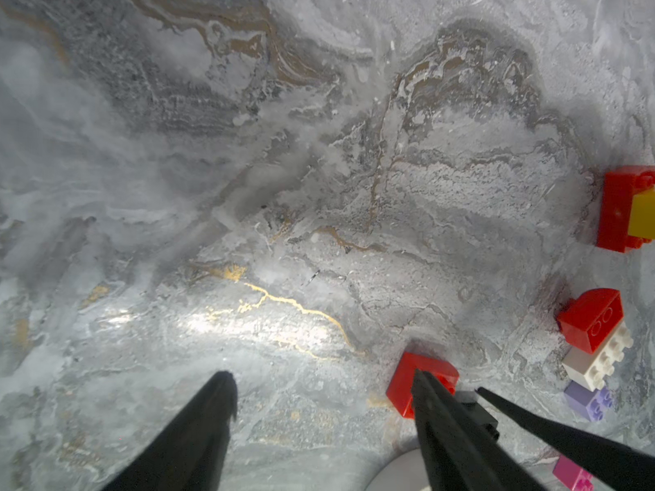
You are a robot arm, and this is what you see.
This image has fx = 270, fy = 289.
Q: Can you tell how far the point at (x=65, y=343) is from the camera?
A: 11.5cm
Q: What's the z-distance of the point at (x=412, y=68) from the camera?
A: 14.2cm
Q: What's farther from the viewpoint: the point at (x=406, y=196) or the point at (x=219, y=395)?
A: The point at (x=406, y=196)
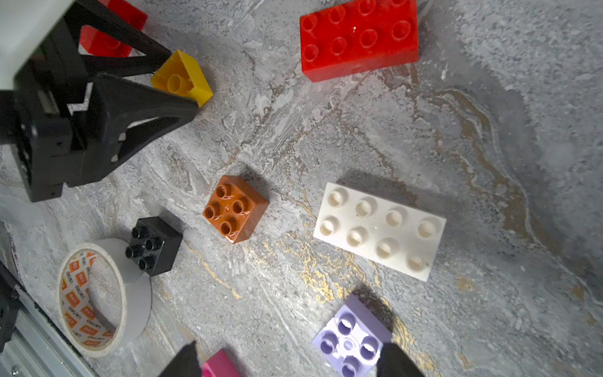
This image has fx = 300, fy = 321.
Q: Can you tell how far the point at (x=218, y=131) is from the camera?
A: 22.1cm
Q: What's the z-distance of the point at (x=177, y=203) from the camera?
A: 23.5cm
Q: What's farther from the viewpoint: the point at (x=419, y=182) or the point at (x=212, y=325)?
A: The point at (x=212, y=325)
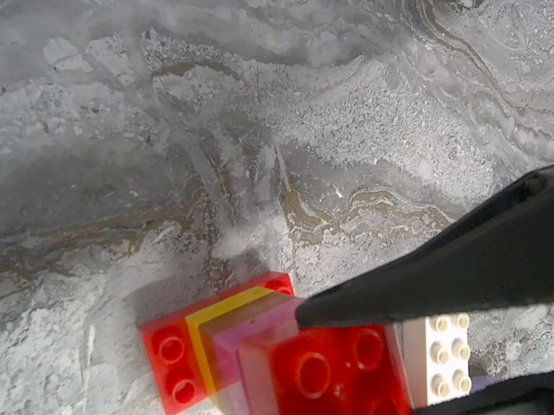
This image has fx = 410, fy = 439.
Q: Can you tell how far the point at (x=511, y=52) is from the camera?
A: 25.7cm
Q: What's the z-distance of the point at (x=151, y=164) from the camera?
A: 16.1cm
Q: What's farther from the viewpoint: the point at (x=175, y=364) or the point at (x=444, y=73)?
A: The point at (x=444, y=73)
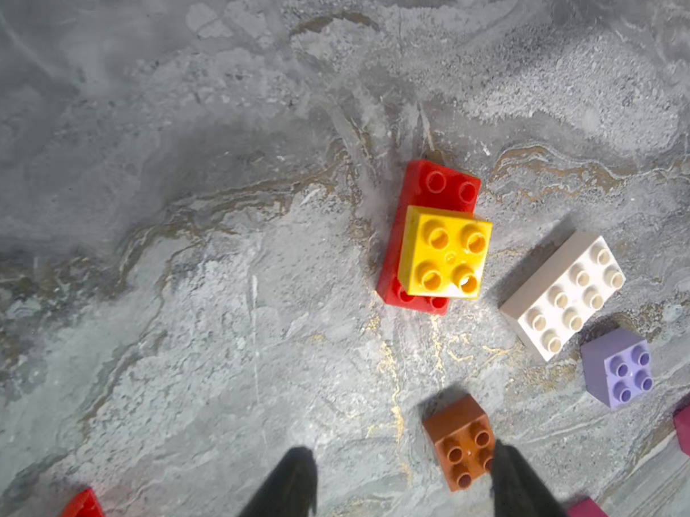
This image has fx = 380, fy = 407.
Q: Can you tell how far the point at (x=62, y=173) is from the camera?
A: 16.6cm
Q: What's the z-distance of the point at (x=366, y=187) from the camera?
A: 18.0cm
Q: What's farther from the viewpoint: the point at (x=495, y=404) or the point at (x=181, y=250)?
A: The point at (x=495, y=404)
